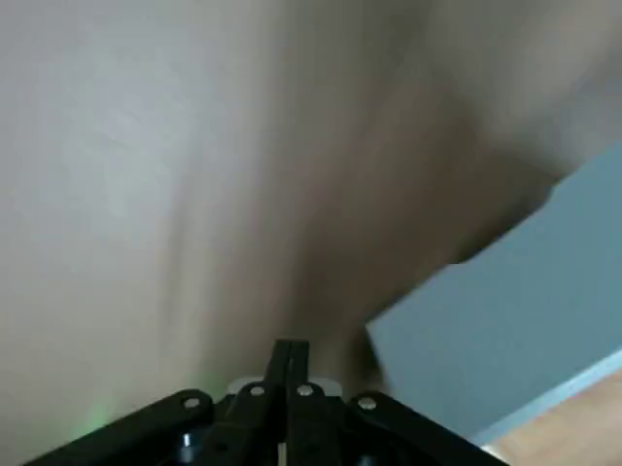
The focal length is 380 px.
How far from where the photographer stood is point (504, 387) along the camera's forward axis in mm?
262

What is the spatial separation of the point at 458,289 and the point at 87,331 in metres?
0.50

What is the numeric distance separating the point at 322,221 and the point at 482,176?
0.22 meters

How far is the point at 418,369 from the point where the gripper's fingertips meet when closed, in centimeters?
19.9

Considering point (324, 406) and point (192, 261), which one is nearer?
point (324, 406)

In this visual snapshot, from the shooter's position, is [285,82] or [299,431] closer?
[299,431]

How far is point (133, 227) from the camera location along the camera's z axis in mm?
468

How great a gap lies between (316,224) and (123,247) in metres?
0.25

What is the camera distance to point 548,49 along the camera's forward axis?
1.415ft

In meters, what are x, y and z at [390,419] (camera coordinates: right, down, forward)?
(0.020, 0.046, 0.096)

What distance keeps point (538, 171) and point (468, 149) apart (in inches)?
4.42

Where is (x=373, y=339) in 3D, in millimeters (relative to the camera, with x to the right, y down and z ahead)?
(60, 100, 372)

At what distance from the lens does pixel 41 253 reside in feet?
1.53

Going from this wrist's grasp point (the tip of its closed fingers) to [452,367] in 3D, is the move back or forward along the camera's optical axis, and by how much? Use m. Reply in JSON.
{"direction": "forward", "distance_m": 0.143}

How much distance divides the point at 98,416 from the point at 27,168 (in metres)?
0.42

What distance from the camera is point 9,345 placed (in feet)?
1.72

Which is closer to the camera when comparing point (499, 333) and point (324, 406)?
point (324, 406)

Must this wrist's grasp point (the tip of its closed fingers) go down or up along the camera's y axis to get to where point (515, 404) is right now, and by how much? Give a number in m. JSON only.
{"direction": "down", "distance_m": 0.061}

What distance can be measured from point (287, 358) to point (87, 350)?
538 millimetres

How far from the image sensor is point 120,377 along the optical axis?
58.0cm

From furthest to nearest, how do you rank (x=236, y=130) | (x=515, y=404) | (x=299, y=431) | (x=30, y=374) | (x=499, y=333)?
(x=30, y=374) → (x=236, y=130) → (x=499, y=333) → (x=515, y=404) → (x=299, y=431)

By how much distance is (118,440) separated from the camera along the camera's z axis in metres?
0.09

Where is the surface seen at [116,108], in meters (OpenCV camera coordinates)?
(-0.211, -0.140, 0.402)

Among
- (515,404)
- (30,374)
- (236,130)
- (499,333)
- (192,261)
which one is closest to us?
(515,404)

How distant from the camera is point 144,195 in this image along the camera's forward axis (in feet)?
1.48

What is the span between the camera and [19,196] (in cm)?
43.2

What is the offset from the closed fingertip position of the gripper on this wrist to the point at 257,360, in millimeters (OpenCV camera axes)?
(-80, 145, 445)
